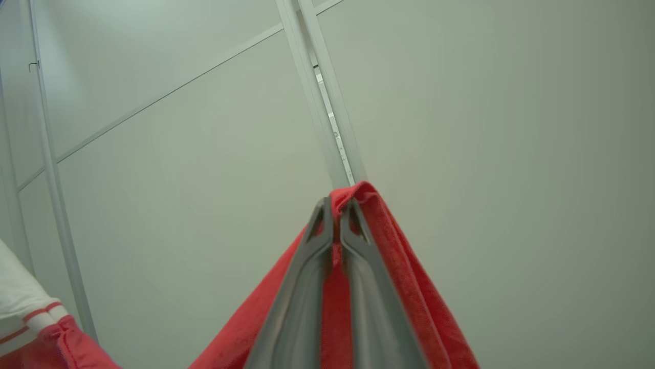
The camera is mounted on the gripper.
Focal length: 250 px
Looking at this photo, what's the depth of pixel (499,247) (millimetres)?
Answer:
429 millimetres
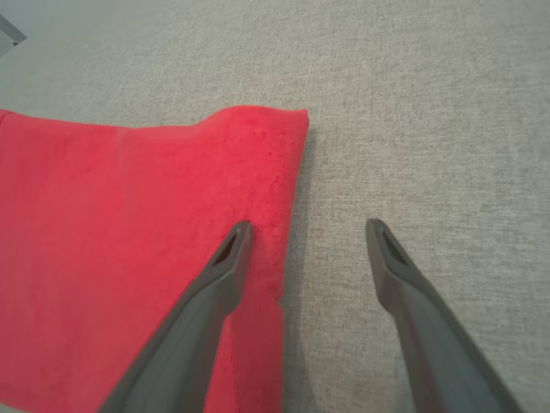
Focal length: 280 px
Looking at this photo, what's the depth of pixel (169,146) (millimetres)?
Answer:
152 millimetres
